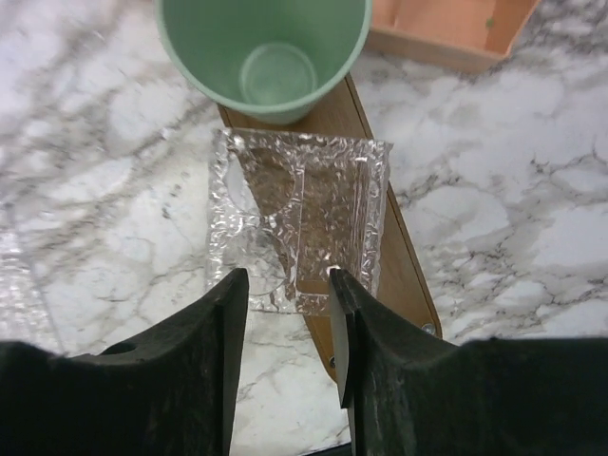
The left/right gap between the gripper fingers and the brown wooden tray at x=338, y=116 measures 34 millimeters right.
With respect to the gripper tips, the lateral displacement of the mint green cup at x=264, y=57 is 20 millimeters left.
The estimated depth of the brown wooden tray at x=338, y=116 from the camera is 278 millimeters.
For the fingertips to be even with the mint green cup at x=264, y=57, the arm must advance 189 millimeters.
